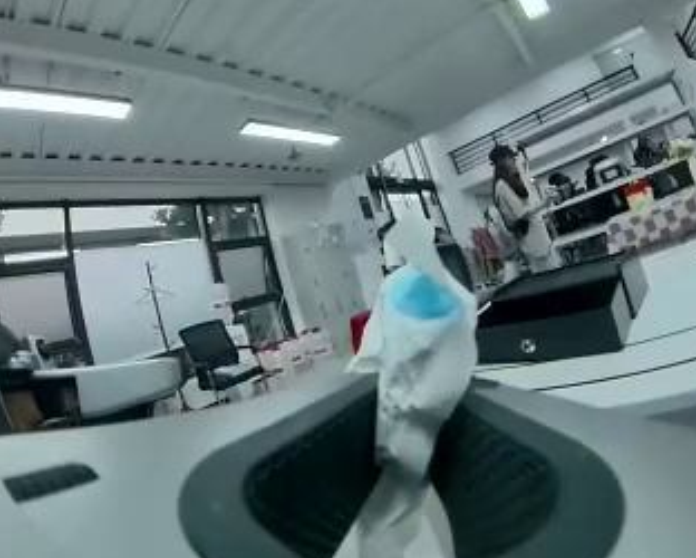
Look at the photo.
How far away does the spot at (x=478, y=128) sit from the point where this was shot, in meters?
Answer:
6.549 m
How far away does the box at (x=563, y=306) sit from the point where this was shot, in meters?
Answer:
0.503 m
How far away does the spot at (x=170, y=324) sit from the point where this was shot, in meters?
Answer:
4.223 m
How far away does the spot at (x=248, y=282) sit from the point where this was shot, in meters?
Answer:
5.156 m
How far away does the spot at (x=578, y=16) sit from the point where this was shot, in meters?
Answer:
2.455 m
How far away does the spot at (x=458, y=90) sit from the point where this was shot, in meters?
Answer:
3.828 m
